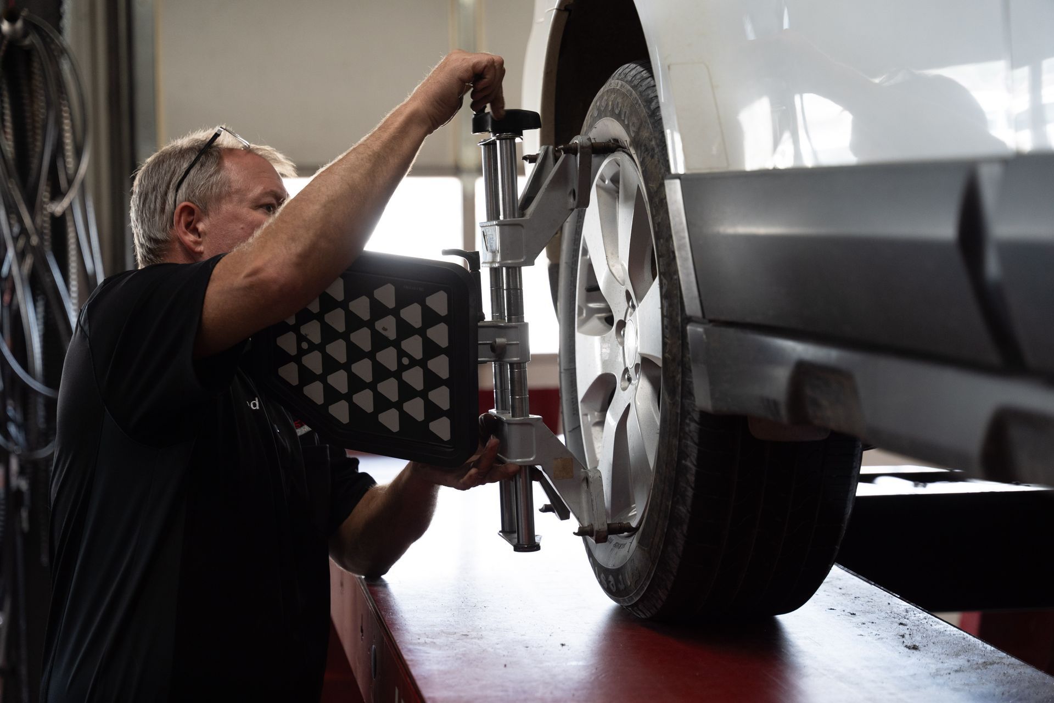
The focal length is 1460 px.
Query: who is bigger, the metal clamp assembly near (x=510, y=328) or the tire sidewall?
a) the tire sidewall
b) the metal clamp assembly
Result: a) the tire sidewall
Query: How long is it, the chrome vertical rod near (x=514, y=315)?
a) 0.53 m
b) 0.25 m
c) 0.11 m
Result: a) 0.53 m
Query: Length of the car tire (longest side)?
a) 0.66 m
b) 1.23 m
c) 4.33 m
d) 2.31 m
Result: a) 0.66 m
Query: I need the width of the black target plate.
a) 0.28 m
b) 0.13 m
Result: a) 0.28 m
